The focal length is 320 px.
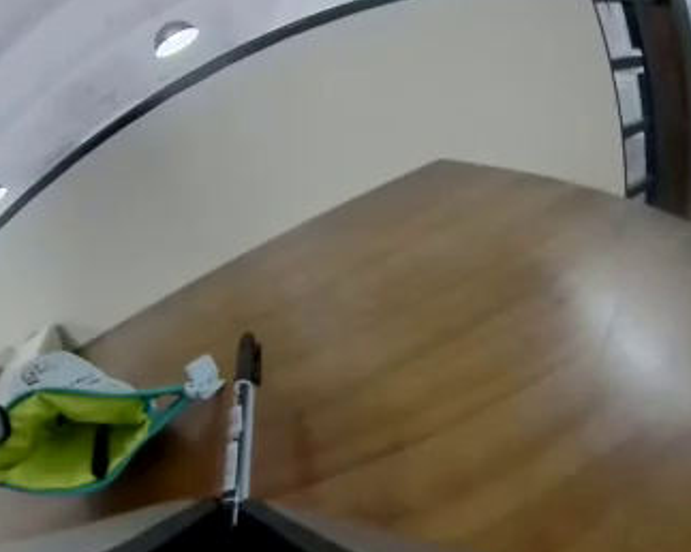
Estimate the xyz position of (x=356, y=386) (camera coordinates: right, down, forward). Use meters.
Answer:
(0.008, 0.065, 0.191)

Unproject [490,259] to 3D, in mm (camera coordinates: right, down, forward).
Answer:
(114, -14, 263)

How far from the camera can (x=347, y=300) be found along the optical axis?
0.279 metres

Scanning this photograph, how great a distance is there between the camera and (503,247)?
272 mm

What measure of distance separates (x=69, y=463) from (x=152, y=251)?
384mm

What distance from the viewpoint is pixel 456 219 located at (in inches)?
13.59

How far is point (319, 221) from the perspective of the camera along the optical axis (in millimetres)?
490

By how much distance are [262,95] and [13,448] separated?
19.50 inches

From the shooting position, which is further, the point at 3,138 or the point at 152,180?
the point at 3,138

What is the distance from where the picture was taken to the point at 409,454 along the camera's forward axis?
143mm

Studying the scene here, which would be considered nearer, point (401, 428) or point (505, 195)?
point (401, 428)

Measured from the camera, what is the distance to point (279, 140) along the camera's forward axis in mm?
465

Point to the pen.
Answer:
(240, 414)

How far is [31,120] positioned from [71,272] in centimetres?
505.0

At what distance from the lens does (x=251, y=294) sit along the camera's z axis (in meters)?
0.358

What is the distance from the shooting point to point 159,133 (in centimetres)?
40.1

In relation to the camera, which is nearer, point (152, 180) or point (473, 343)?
point (473, 343)

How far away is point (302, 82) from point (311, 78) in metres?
0.014
